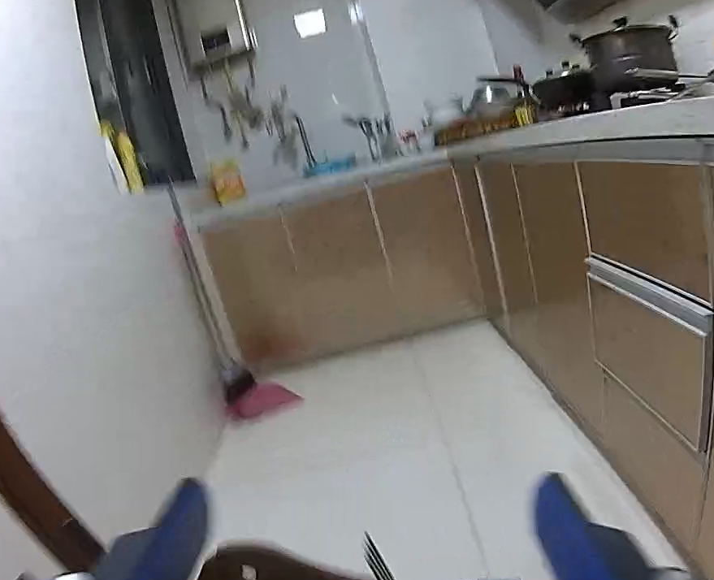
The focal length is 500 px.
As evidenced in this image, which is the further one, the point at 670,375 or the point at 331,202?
the point at 331,202

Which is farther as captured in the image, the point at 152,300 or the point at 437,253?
the point at 437,253

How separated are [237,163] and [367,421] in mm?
1605

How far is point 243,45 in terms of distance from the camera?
2.302m

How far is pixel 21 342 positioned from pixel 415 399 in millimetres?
1245

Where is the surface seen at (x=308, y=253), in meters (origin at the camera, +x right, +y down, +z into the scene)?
(-0.210, -0.161, 2.154)

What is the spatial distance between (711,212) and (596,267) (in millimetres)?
390

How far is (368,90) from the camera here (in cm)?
241.6

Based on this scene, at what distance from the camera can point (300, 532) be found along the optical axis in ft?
3.738

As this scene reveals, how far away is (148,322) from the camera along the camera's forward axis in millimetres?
1448

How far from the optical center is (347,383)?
196.3cm

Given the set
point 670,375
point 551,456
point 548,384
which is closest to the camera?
point 670,375

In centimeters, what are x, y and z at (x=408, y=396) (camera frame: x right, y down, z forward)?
(17.9, 37.3, 172.3)

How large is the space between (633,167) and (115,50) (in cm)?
213.9

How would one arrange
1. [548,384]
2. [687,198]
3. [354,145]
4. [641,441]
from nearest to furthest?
[687,198] < [641,441] < [548,384] < [354,145]

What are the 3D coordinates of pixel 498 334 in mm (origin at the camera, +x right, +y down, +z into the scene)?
(588, 178, 2023)

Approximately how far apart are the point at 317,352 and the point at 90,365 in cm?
128.9

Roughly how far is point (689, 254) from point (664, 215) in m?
0.073

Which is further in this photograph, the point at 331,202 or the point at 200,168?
the point at 200,168

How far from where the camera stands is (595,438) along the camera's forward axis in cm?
110.0

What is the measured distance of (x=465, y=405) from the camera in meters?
1.549

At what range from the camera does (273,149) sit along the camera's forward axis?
2.530 m

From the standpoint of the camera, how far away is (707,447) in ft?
1.948
